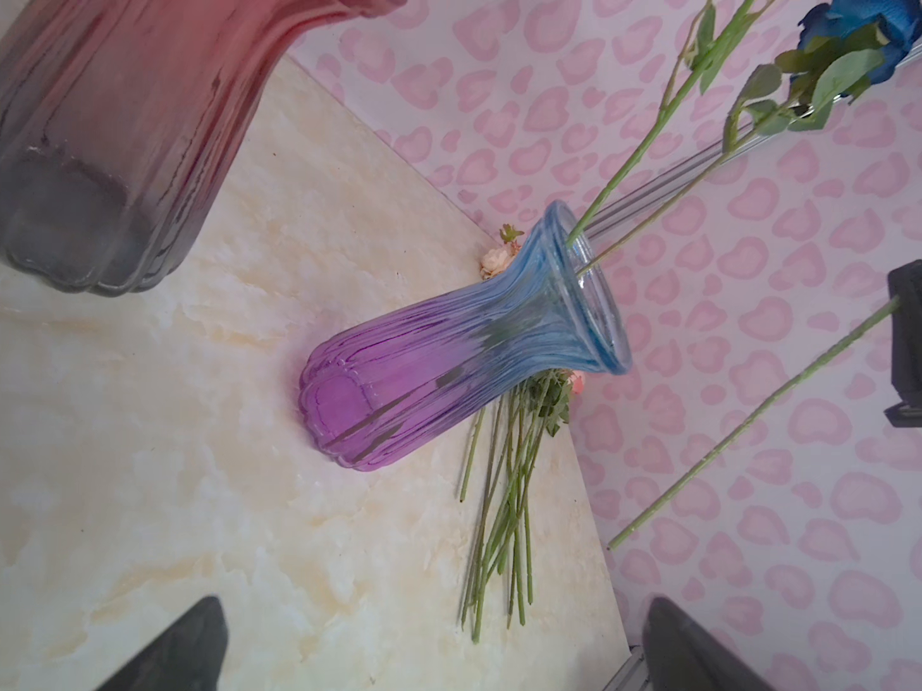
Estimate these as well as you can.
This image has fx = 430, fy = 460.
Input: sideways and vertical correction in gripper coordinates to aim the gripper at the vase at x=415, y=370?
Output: left: 0.007 metres, then down: 0.032 metres
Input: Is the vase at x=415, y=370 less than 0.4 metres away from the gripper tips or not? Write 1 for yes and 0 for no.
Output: 1
